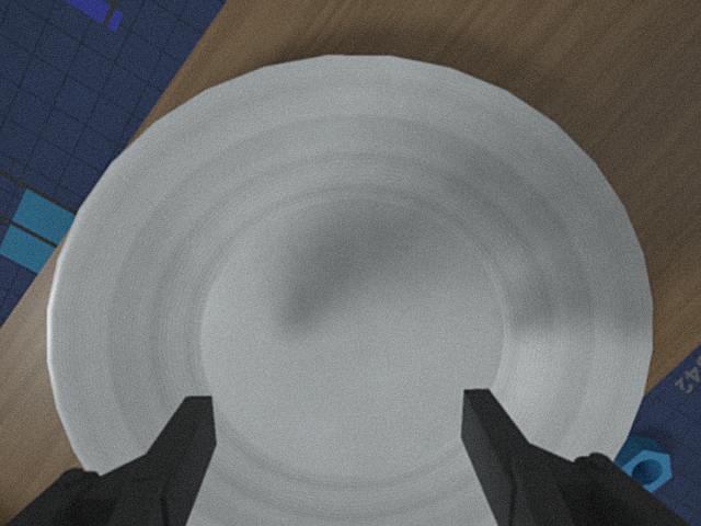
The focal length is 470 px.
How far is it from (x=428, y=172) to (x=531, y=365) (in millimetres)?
83

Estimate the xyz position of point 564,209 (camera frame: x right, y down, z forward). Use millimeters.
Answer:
(68, -17, 150)

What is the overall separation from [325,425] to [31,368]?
11.4 centimetres

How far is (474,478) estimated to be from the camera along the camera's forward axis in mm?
188

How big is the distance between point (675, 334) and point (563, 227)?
0.253 feet

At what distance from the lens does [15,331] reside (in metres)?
0.174

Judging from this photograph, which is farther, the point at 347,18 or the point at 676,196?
the point at 676,196

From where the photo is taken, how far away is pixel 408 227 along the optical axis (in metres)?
0.165

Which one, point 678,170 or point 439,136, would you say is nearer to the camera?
point 439,136

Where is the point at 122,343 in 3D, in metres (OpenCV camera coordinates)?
(-0.078, 0.027, 0.161)

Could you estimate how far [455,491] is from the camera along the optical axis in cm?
18.9

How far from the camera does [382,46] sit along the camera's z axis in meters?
0.152

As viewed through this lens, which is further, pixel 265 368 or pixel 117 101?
pixel 265 368

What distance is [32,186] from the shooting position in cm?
16.1

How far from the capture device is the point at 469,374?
0.182m

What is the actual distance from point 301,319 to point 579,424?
0.356ft

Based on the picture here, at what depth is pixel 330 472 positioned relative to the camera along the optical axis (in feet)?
0.631
